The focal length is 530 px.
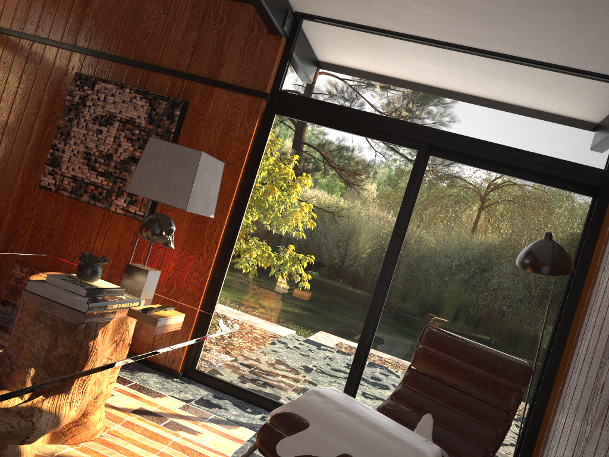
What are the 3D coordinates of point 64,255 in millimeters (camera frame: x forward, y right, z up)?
(3740, -1702, -192)

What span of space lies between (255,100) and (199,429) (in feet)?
6.77

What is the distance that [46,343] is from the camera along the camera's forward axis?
1494 millimetres

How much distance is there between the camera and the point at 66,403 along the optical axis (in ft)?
6.75

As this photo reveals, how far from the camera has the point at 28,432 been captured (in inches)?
71.4

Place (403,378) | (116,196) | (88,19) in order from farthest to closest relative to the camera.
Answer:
1. (88,19)
2. (116,196)
3. (403,378)

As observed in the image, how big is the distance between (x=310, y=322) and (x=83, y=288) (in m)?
1.69

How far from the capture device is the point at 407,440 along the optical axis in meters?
1.92

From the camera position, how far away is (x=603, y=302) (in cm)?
263

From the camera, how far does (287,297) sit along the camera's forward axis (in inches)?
135

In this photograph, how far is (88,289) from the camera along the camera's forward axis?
2004 mm

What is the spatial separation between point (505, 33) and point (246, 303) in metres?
2.27

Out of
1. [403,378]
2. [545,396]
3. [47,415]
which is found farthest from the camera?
[545,396]

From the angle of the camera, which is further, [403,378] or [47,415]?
[403,378]

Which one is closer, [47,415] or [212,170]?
[47,415]

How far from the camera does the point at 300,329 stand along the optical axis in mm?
3403

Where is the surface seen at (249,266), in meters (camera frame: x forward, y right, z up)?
(3.51, -0.37, -0.25)

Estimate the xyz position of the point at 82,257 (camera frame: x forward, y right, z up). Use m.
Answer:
(2.12, -0.89, -0.12)

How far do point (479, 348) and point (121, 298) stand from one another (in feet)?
5.67

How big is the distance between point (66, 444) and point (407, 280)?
81.4 inches

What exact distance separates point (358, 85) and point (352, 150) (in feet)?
1.41

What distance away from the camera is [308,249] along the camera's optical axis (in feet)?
11.3

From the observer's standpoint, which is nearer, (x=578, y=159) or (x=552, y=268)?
(x=552, y=268)
